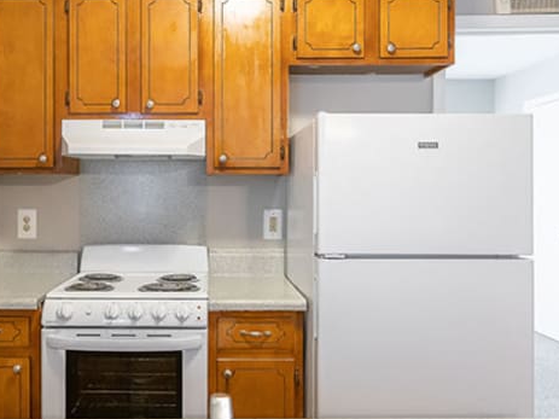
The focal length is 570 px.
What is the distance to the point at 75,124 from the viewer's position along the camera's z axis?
7.90 feet

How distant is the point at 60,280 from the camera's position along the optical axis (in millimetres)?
2605

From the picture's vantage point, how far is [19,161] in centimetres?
241

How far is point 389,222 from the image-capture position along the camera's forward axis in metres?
2.16

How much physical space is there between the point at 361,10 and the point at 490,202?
1.03 metres

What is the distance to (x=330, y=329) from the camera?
2.13 meters

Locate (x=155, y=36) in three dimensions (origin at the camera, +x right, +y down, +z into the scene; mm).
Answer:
(-556, -756, 2495)

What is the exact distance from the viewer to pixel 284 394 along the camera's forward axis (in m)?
2.24

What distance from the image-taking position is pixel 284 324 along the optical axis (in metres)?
2.25

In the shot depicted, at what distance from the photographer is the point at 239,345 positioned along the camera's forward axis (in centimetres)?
222

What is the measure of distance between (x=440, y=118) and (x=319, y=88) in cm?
82

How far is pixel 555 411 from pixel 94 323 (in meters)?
2.96

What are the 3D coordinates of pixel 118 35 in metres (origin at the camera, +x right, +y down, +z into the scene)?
(-0.71, -0.76, 2.48)

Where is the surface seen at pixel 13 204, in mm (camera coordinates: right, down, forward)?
(-1340, -25, 2718)

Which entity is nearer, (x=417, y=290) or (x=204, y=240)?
(x=417, y=290)

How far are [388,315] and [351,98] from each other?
1.20 m

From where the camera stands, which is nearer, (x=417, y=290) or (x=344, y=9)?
(x=417, y=290)

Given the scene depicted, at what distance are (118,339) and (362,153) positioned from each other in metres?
1.14

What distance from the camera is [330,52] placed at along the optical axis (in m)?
2.60

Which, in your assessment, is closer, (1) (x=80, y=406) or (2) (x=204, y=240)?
(1) (x=80, y=406)

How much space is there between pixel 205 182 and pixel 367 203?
987mm
